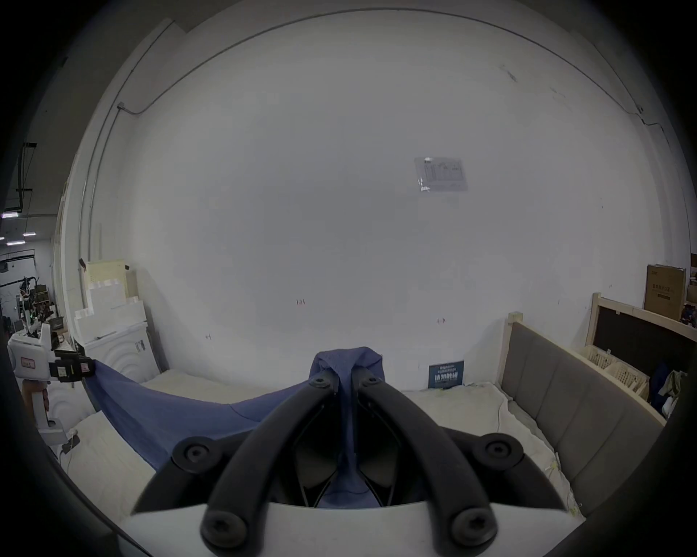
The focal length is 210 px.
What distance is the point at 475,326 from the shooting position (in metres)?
0.81

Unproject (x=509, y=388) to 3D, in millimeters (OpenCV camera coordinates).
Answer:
(683, 467, 622)

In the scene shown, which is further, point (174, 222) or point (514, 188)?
point (174, 222)

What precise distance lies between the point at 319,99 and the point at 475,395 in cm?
157.5

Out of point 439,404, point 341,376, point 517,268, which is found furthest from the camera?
point 517,268

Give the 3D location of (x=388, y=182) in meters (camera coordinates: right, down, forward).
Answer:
(0.166, -0.407, 0.795)

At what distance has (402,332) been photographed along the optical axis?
0.85m

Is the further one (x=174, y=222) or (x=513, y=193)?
(x=174, y=222)

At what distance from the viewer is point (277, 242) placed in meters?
0.89

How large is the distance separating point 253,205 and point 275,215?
0.14 m

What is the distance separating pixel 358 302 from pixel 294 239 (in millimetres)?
390

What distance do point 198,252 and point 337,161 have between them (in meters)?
0.90

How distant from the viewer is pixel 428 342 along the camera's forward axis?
0.84 meters

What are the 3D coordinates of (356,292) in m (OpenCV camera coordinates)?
(0.033, 0.057, 0.863)

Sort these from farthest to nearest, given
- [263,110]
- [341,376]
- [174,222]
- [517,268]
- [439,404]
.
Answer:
1. [174,222]
2. [263,110]
3. [517,268]
4. [439,404]
5. [341,376]

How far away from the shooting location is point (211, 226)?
93.1 centimetres

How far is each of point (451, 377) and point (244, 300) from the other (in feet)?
3.53

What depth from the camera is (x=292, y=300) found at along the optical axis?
0.91 metres

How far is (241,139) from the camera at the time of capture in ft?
2.81

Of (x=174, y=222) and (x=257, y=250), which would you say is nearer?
(x=257, y=250)

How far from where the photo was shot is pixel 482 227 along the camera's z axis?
2.485 ft

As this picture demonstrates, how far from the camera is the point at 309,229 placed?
0.86m

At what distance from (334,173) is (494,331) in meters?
1.03
